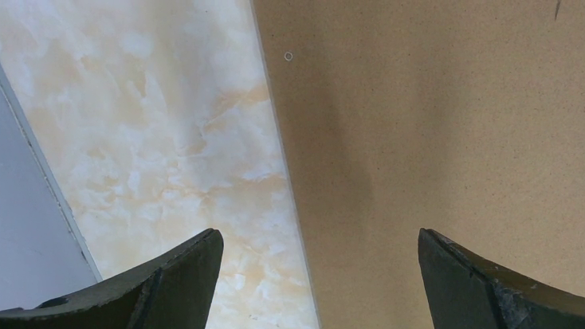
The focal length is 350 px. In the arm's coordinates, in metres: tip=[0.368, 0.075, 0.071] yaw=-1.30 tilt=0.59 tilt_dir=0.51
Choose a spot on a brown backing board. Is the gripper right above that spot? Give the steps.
Brown backing board: pixel (464, 111)
Going straight down, the gripper lands at: (333, 199)
Offset right in the image ≈ 0.065 m
Offset up in the image ≈ 0.051 m
Image right, in the arm's axes = (cos(yaw), sin(yaw)) = (cos(-1.30), sin(-1.30)) = (0.267, -0.964)
Image up, in the arm's axes = (-sin(yaw), cos(yaw)) = (0.964, 0.267)
Move = offset right × image right + offset up × image up = 0.065 × (0.267, -0.964) + 0.051 × (0.964, 0.267) = (0.067, -0.049) m
New position = tip + move = (0.368, 0.075) + (0.067, -0.049) = (0.435, 0.026) m
Length of the move = √(0.067² + (-0.049)²) = 0.083 m
Lined up (within 0.02 m)? 0.083 ≥ 0.02, so no
